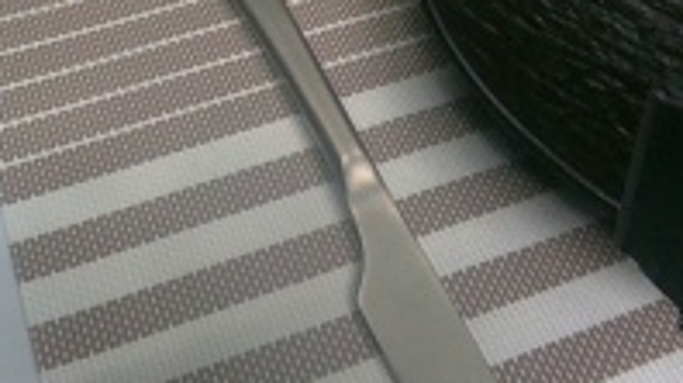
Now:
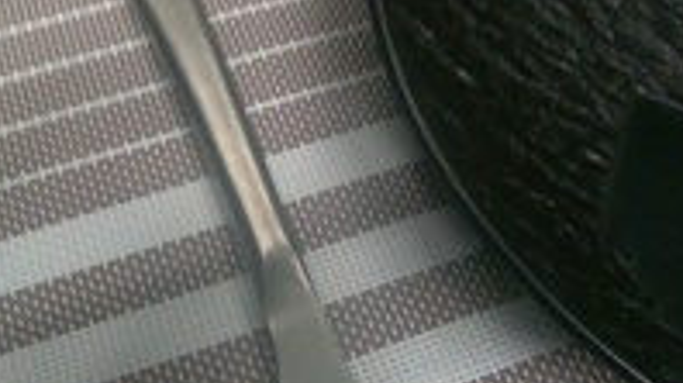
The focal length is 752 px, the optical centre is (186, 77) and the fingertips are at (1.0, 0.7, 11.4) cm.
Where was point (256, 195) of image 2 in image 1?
[336, 126]
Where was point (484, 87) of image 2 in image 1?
[505, 35]
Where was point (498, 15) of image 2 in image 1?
out of view
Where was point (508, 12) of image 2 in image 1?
out of view
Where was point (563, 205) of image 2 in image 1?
[571, 113]
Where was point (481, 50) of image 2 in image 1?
[500, 11]
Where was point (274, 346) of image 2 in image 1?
[357, 231]
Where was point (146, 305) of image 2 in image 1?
[255, 205]
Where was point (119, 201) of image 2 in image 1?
[227, 134]
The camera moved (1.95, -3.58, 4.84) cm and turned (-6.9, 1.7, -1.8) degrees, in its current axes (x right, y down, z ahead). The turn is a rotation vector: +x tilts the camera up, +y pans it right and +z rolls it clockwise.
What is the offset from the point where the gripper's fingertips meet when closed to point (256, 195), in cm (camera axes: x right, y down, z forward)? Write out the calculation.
In image 1: (336, 126)
Lens distortion: small
Without the rotation = (336, 126) rotated by (6.9, -1.7, 1.8) degrees = (313, 40)
Parallax in y = 40 - 195 = -155 px
Pixels from centre = 40 - 77 = -37 px
Depth = (focal length * move down - pixels from centre * move ahead) / parallax = (752 * (-3.58) - (-37) * 4.84) / (-155) = (-2692.16 - (-179.08)) / (-155) = -2513.08 / (-155) = 16.2 cm
Right of the camera = (x - centre x) * depth / focal length = (256 - 186) * 16.2 / 752 = 1.5 cm
Down from the camera = (y - centre y) * depth / focal length = (195 - 77) * 16.2 / 752 = 2.5 cm
Offset = (right, down, depth) - fingertips = (1.5, 2.5, 16.2) - (1.0, 0.7, 11.4) = (0.5, 1.8, 4.8) cm
If I closed now, would that point be between the fingertips? no
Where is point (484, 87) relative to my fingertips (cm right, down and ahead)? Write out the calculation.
In image 1: (505, 35)
Lens distortion: small
Without the rotation = (505, 35) rotated by (6.9, -1.7, 1.8) degrees = (486, -46)
Parallax in y = -46 - 87 = -133 px
Pixels from centre = -46 - 77 = -123 px
Depth = (focal length * move down - pixels from centre * move ahead) / parallax = (752 * (-3.58) - (-123) * 4.84) / (-133) = (-2692.16 - (-595.32)) / (-133) = -2096.84 / (-133) = 15.8 cm
Right of the camera = (x - centre x) * depth / focal length = (484 - 186) * 15.8 / 752 = 6.3 cm
Down from the camera = (y - centre y) * depth / focal length = (87 - 77) * 15.8 / 752 = 0.2 cm
Offset = (right, down, depth) - fingertips = (6.3, 0.2, 15.8) - (1.0, 0.7, 11.4) = (5.3, -0.5, 4.4) cm
If I closed now, would that point be between the fingertips? no
